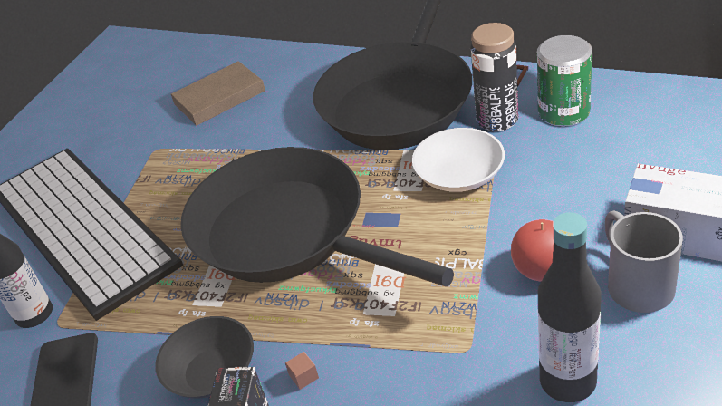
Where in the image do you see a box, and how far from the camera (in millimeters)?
(217, 92), 1411 millimeters

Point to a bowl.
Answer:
(202, 354)

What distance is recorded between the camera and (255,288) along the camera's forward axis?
1106mm

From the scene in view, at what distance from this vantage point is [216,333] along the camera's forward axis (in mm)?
1039

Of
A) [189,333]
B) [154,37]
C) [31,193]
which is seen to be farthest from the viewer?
[154,37]

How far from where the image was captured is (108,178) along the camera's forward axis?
4.340ft

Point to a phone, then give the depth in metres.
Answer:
(63,385), 1.027 metres

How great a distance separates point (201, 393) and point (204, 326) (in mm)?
86

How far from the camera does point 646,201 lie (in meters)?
1.02

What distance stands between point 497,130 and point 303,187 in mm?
290

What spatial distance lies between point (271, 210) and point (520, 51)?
4.866 ft

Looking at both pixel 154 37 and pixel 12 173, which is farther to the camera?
pixel 154 37

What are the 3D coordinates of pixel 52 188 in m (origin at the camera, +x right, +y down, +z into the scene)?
(-0.455, -0.021, 1.296)

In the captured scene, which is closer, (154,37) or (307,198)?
(307,198)

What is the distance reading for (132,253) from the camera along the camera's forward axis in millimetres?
1164

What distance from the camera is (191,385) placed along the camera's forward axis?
1.00 m

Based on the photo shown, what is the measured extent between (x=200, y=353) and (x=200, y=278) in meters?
0.13

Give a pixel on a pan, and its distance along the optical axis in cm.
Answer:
[396,88], 137.7 cm

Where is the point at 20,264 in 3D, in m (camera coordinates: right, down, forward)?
(-0.413, 0.074, 1.066)

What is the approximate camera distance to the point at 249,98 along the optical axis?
142.3cm

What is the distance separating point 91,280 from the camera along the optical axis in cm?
113.8
